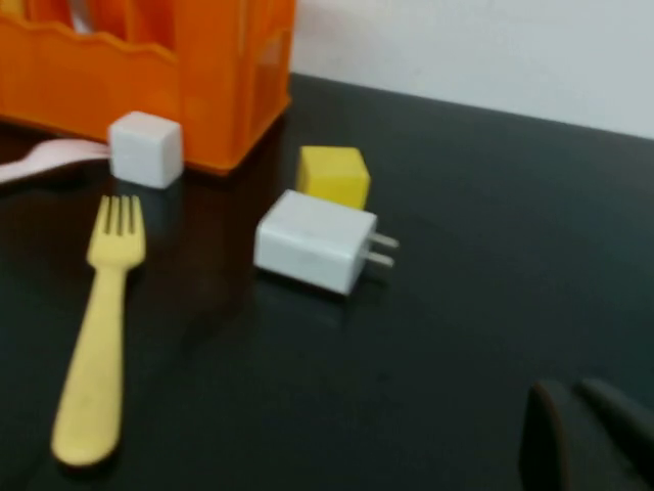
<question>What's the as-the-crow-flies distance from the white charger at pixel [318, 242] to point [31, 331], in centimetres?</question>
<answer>About 14 cm, straight-line.</answer>
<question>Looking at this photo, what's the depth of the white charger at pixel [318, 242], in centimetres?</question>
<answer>Somewhere near 32 cm.</answer>
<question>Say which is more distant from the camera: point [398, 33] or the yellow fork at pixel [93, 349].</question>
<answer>Point [398, 33] is further.</answer>
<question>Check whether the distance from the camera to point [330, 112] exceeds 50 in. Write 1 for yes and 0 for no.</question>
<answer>0</answer>
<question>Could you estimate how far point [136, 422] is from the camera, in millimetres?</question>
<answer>Depth: 251 mm.</answer>
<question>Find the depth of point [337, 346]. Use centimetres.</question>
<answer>It's roughly 30 cm from the lens.</answer>
